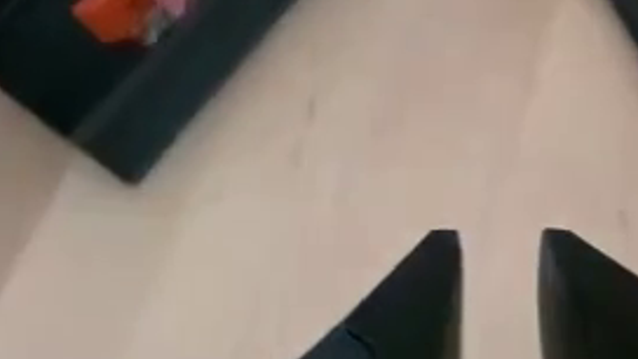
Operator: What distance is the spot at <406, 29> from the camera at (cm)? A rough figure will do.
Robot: ~25 cm
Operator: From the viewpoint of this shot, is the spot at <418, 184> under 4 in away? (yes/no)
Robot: No
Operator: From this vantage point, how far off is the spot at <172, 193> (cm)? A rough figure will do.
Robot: ~24 cm
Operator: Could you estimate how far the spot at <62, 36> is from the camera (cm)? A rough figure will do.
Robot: ~27 cm
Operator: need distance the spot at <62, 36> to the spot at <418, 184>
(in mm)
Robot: ~134 mm
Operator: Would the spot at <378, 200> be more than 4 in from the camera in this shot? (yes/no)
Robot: Yes
